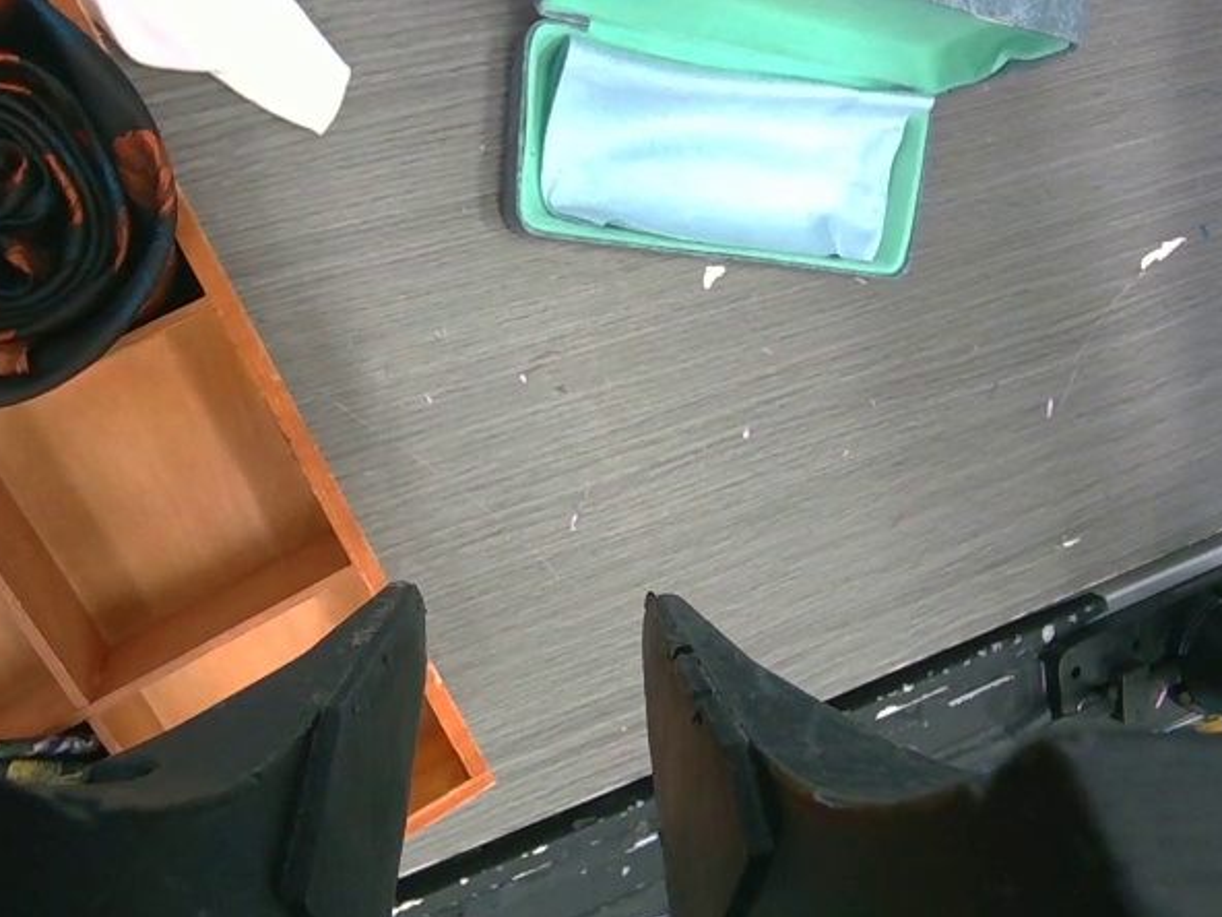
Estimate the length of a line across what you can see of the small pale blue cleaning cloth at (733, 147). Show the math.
Actual size ≈ 5.7 cm
Edge pixels: (717, 244), (746, 75)
Apparent size = √((746 − 717)² + (244 − 75)²) = 171 px
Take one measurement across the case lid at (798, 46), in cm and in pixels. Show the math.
Actual size ≈ 13.7 cm
Edge pixels: (622, 46), (1068, 46)
Apparent size = 1068 − 622 = 446 px
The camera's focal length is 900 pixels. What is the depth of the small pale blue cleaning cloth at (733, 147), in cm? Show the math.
Depth = focal length × actual size / apparent size = 900 × 5.7 / 171 = 30.0 cm
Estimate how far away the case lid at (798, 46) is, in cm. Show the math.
Depth = focal length × actual size / apparent size = 900 × 13.7 / 446 = 27.6 cm
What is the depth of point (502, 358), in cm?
31.5
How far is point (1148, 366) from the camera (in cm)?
41.9
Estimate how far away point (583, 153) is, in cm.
30.4
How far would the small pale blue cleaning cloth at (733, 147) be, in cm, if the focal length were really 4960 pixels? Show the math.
Depth = focal length × actual size / apparent size = 4960 × 5.7 / 171 = 165.3 cm
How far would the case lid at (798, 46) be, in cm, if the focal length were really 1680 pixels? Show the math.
Depth = focal length × actual size / apparent size = 1680 × 13.7 / 446 = 51.6 cm
